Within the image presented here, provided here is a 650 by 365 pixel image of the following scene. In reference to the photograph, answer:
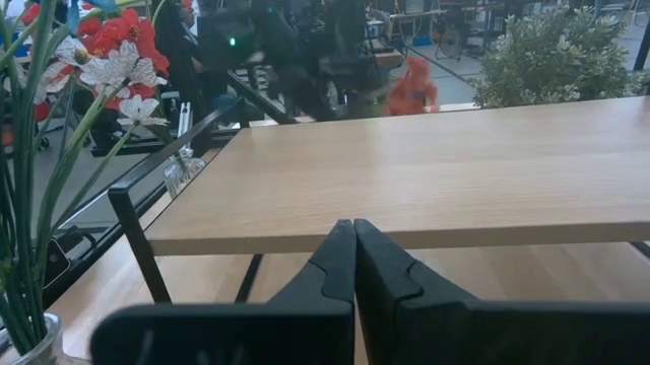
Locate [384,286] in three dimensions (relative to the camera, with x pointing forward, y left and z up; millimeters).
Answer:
(66, -12, -21)

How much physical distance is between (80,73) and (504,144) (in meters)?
0.27

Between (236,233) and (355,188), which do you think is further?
(355,188)

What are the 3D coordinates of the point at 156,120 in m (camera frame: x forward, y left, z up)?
(0.216, 0.110, 0.040)

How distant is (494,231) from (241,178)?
0.519 feet

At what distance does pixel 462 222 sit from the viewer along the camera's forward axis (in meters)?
0.16

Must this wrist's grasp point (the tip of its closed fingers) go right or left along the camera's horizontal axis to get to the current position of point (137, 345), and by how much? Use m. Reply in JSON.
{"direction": "left", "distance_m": 0.029}

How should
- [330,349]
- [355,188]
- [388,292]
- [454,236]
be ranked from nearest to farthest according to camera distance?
[330,349] → [388,292] → [454,236] → [355,188]

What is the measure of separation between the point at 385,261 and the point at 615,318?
4.4 cm

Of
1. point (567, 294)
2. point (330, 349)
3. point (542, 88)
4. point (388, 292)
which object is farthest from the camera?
point (542, 88)

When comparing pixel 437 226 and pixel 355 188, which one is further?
pixel 355 188

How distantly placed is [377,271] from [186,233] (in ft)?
0.45

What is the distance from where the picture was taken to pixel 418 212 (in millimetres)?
172

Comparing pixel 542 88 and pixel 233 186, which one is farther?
pixel 542 88

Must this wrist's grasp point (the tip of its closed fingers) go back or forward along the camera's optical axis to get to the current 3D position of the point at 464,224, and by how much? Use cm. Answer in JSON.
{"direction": "forward", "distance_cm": 5.1}

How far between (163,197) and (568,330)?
602mm

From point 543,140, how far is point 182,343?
267 millimetres

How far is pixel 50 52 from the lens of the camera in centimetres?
15.4

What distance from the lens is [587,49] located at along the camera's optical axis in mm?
365

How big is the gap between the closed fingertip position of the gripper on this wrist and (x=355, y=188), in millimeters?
94

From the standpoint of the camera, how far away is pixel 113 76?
17.9 centimetres

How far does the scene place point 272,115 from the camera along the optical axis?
697mm

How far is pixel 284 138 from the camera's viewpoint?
297 mm

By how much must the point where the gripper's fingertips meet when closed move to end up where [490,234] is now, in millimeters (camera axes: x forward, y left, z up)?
(49, -70, -8)

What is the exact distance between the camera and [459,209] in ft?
0.56

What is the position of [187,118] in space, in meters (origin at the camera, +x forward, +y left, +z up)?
(0.697, 0.291, 0.134)

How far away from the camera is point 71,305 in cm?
34.3
